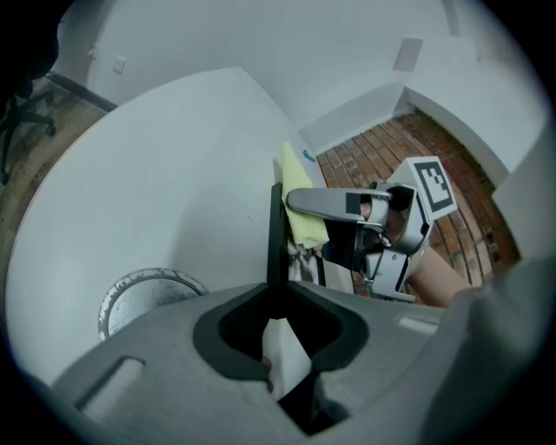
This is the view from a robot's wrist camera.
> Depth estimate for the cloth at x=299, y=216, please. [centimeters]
That's 14.0 cm.
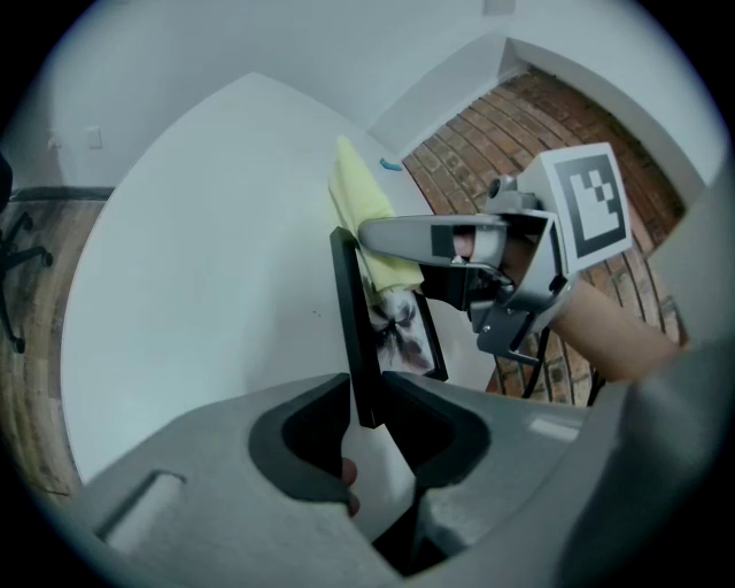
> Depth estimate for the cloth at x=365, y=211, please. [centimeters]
That's 13.3 cm.
